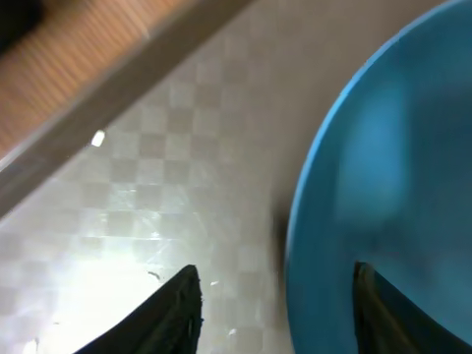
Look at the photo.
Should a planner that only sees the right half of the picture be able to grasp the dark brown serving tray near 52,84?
no
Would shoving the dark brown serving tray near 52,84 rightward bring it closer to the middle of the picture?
yes
